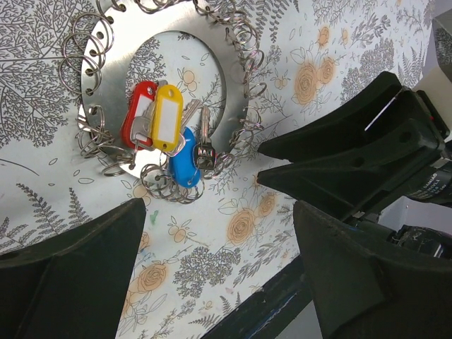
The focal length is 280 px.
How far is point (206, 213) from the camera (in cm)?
26.2
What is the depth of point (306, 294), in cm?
44.6
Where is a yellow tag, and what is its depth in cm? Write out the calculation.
Position in the image: (168, 98)
Edge pixels: (163, 150), (171, 86)
Span in the image = sqrt((171 - 163)^2 + (150 - 86)^2) = 64 px
Actual span ≈ 4.7 cm
Distance = focal length * actual span / span in the image = 280 * 4.7 / 64 = 20.6 cm
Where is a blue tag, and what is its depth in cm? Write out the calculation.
Position in the image: (186, 173)
Edge pixels: (169, 160), (193, 157)
Span in the image = sqrt((193 - 169)^2 + (160 - 157)^2) = 24 px
Actual span ≈ 1.9 cm
Distance = focal length * actual span / span in the image = 280 * 1.9 / 24 = 22.2 cm
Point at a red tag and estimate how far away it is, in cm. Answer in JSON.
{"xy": [143, 97], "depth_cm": 19.0}
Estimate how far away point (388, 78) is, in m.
0.206
